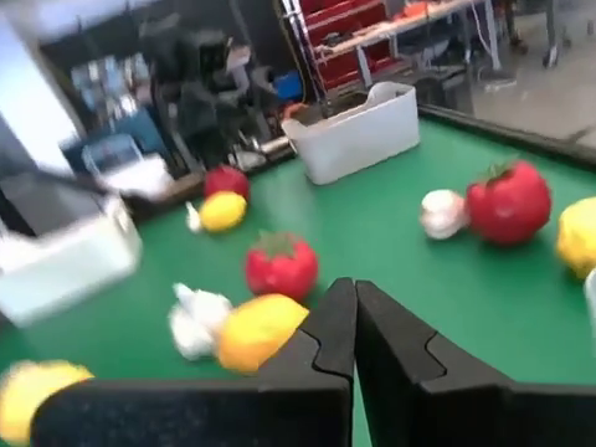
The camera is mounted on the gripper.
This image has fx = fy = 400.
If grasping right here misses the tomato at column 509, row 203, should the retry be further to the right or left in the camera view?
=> right
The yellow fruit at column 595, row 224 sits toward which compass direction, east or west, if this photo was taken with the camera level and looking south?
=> west
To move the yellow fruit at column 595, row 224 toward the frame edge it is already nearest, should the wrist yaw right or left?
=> left
